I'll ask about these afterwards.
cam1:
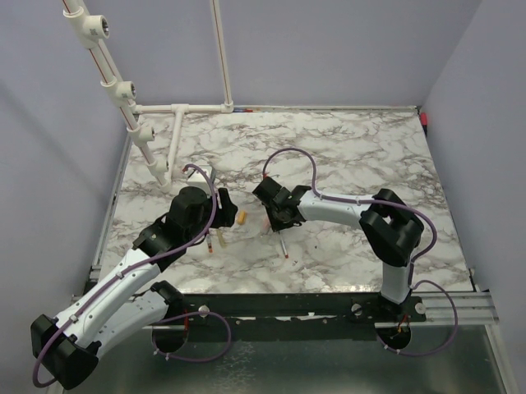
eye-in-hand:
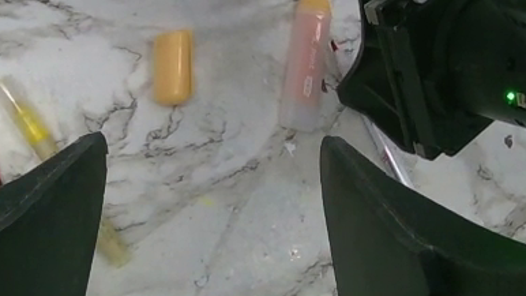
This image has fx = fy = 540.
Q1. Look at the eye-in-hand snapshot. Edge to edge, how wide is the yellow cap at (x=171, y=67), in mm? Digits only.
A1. 23

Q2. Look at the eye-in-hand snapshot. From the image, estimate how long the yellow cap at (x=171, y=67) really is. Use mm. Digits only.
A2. 43

